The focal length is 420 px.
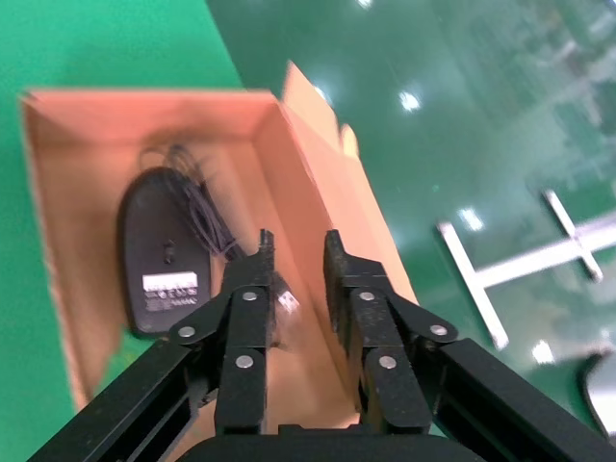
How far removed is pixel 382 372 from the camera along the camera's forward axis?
0.275 feet

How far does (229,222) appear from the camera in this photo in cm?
31.8

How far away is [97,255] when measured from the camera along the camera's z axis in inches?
10.26

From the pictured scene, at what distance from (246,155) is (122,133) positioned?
0.340ft

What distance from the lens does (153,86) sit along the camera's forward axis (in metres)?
0.34

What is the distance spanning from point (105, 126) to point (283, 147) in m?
0.13

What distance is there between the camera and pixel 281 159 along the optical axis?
0.34 m

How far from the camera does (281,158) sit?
33.7cm

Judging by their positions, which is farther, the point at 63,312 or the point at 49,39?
the point at 49,39

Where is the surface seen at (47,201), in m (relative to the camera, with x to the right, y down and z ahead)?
(-0.168, -0.019, 0.257)

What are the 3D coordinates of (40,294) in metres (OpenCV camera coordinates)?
(-0.160, 0.038, 0.237)

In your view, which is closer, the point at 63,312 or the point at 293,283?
the point at 63,312

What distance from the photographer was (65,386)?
8.92 inches

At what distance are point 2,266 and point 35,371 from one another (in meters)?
0.07

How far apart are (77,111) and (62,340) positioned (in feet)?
0.47

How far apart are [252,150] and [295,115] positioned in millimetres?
48

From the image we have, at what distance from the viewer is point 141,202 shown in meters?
0.25

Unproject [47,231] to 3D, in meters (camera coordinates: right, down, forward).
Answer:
(-0.163, 0.000, 0.249)

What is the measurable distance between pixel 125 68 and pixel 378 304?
321 millimetres

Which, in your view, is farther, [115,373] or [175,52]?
[175,52]

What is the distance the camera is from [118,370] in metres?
0.24
